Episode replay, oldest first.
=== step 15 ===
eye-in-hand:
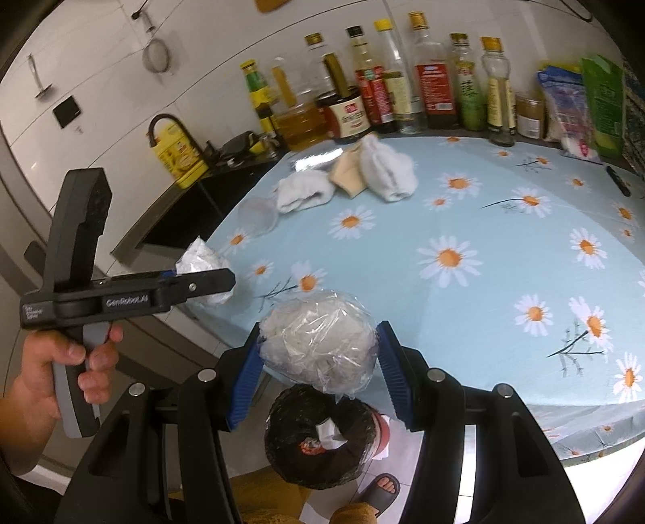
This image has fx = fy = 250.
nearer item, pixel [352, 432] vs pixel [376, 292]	Pixel [376, 292]
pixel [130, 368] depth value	680 mm
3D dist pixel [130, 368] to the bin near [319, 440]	735 mm
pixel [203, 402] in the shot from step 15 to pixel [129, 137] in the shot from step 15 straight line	919 mm
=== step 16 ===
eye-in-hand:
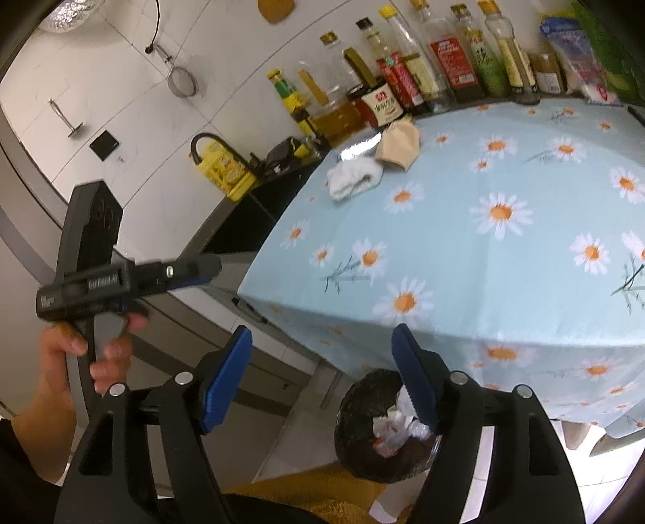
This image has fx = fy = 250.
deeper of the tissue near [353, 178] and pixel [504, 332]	The tissue near [353, 178]
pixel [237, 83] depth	598 mm
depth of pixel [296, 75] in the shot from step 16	510 mm
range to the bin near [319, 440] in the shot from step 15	509 mm
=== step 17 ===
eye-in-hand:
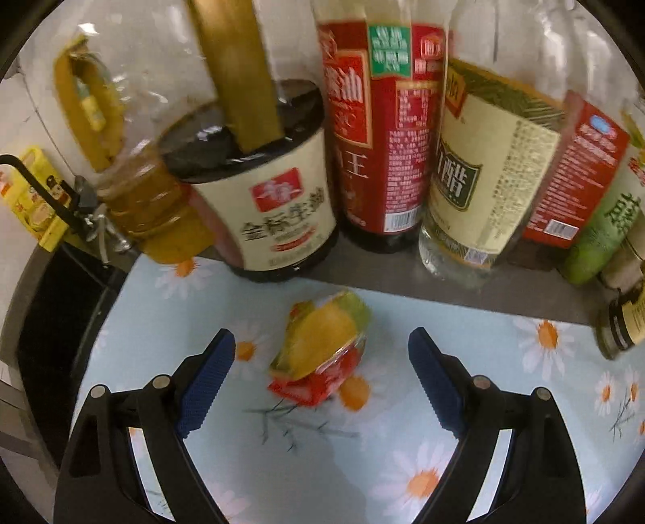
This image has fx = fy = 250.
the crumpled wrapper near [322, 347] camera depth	127 mm
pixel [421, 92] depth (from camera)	79 mm
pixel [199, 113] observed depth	111 mm
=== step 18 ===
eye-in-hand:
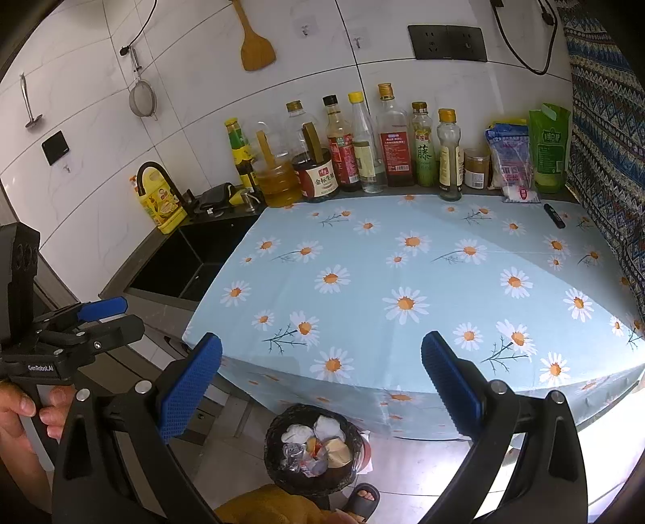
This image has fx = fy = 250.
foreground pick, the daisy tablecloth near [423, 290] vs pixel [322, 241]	The daisy tablecloth near [423, 290]
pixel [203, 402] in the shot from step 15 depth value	60 mm
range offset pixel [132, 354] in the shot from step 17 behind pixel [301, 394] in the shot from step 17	39 mm
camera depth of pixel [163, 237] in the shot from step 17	190 mm
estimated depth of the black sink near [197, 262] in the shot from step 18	894 mm
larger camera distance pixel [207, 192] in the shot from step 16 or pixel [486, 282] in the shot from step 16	Pixel [207, 192] in the shot from step 16
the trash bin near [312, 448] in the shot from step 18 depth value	523 mm
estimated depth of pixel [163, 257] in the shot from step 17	203 mm
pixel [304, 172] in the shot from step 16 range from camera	655 mm
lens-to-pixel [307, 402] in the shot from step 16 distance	1136 mm
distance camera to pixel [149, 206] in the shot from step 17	160 mm
